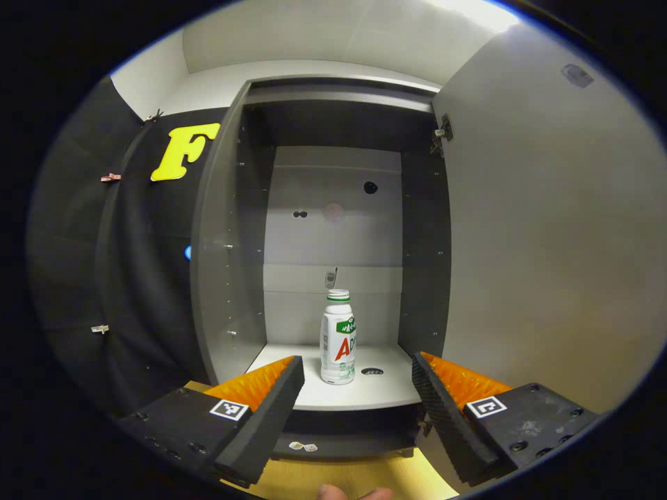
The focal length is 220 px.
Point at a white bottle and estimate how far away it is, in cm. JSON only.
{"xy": [337, 337], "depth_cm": 35.5}
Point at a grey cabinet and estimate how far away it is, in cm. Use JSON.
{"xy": [228, 243], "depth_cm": 32.8}
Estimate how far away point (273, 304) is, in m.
0.526
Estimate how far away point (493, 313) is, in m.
0.208
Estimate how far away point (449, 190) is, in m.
0.317
